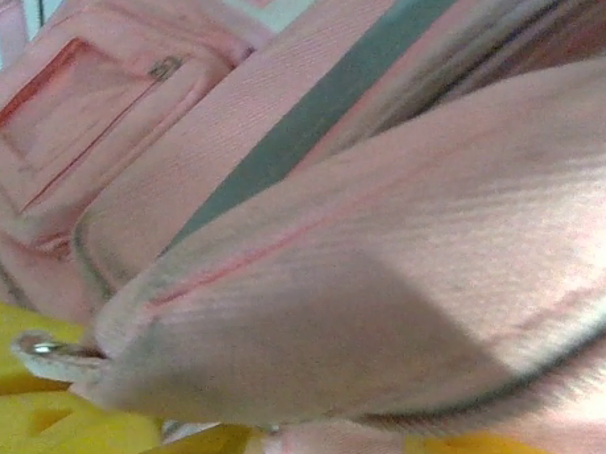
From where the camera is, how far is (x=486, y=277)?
5.3cm

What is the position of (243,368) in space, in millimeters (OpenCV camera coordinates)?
(-7, 17, 63)

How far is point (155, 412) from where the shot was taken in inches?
2.95

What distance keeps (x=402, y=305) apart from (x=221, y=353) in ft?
0.074

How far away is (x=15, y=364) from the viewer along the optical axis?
8.8 centimetres

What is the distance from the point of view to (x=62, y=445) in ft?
0.259

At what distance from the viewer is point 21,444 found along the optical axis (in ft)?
0.252

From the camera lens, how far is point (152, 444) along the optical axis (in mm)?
94

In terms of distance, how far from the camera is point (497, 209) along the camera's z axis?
5.1 centimetres

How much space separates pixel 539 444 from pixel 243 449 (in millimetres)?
45

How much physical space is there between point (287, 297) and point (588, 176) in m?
0.033

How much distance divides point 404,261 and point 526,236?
0.48 inches

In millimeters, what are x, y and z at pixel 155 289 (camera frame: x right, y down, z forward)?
(-18, 8, 64)

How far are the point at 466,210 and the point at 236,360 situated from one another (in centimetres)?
3.2

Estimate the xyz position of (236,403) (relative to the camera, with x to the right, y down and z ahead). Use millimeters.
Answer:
(-9, 23, 68)

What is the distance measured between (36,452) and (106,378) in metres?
0.018

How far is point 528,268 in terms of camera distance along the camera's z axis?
2.04 inches

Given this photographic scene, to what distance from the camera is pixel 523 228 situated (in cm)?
5.1
